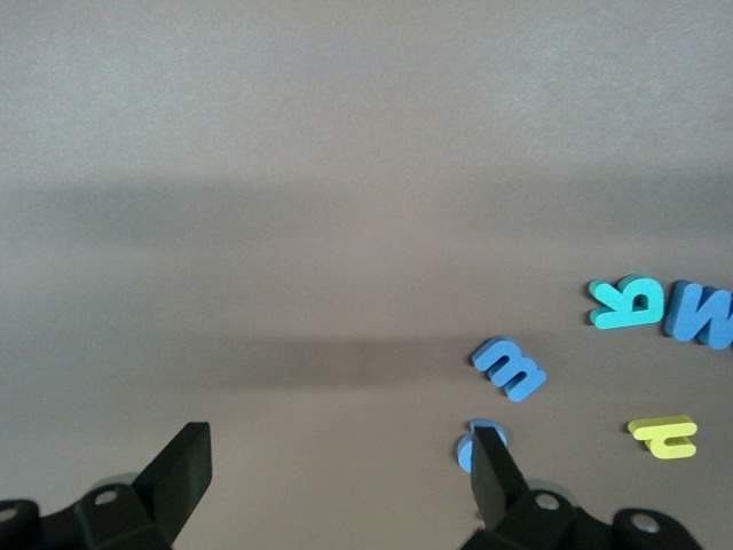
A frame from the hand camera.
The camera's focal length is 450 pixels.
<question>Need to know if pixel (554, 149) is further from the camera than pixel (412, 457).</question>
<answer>No.</answer>
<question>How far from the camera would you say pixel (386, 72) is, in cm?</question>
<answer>Pixel (386, 72) lies at roughly 20.8cm from the camera.</answer>
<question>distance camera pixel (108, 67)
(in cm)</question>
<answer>Relative to the camera, pixel (108, 67) sits at a depth of 21.4cm.</answer>
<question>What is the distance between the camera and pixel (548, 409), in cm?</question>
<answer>From the viewpoint of this photo, pixel (548, 409) is 25.4cm away.</answer>
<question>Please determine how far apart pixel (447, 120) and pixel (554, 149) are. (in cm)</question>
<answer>The distance separating pixel (447, 120) and pixel (554, 149) is roughly 5.4cm.</answer>
